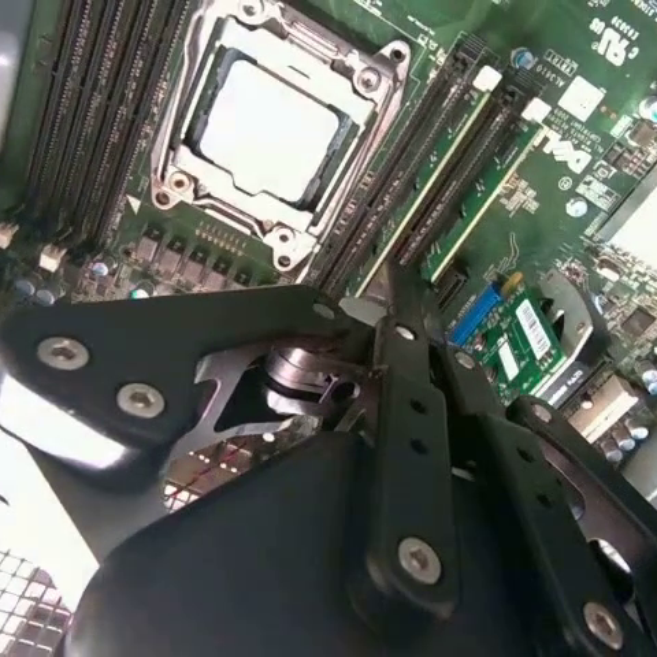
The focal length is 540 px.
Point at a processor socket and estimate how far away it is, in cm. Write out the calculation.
Pixel: (279, 115)
Opposite edges: (170, 102), (365, 164)
Span in the image = sqrt((365 - 170)^2 + (164 - 102)^2) = 205 px
Real span: about 7.6 cm
Depth = focal length * real span / span in the image = 540 * 7.6 / 205 = 20.0 cm
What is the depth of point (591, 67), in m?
0.194
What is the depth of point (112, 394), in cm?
7.3
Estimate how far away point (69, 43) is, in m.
0.192
